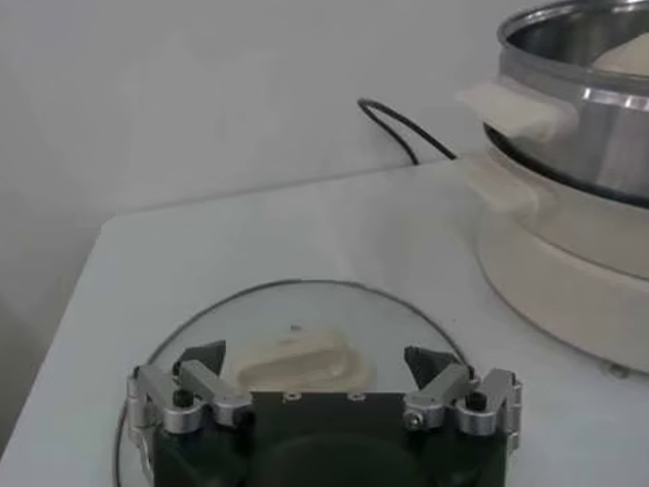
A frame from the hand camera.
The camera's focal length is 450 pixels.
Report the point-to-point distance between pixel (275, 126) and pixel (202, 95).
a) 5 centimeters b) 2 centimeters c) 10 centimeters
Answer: c)
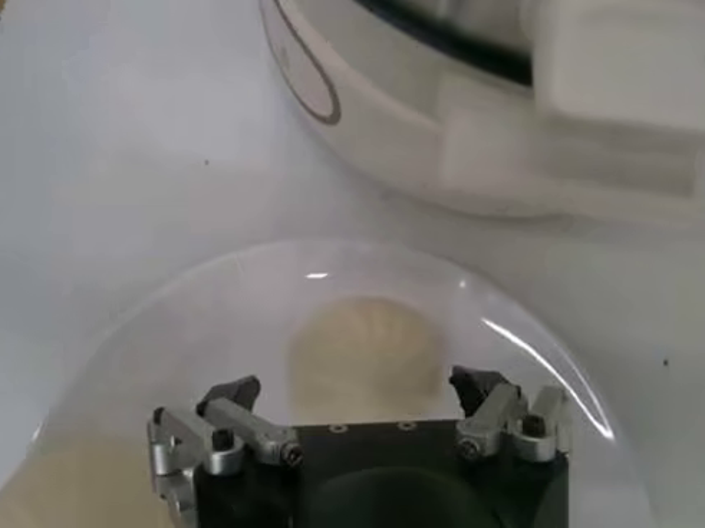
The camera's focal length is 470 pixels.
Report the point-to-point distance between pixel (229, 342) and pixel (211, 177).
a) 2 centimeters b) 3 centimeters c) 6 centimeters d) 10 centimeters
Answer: d)
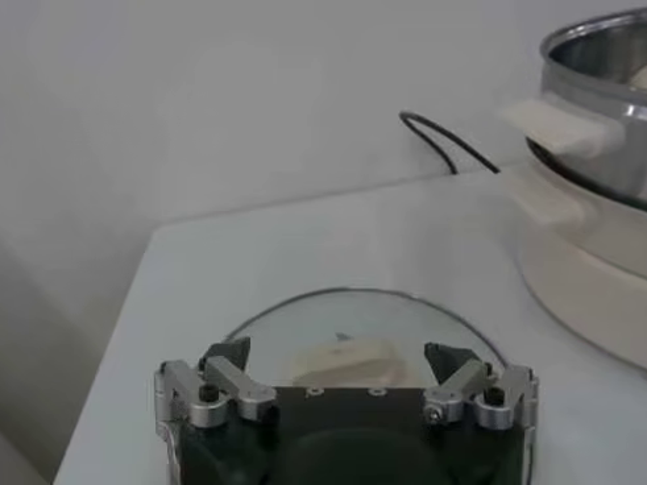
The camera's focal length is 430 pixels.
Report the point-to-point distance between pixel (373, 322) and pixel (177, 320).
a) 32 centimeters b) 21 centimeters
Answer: b)
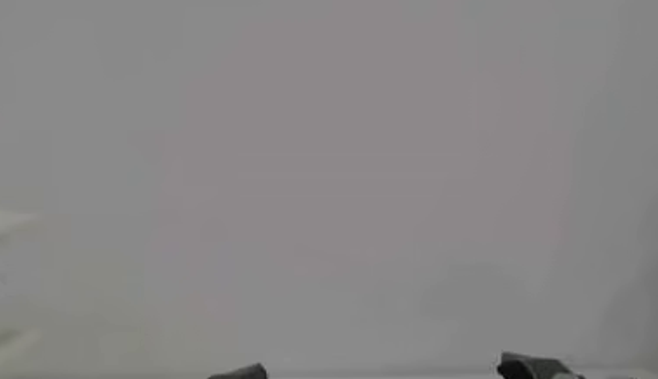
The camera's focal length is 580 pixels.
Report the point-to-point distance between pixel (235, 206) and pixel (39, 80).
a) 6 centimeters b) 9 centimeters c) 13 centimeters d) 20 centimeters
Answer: d)
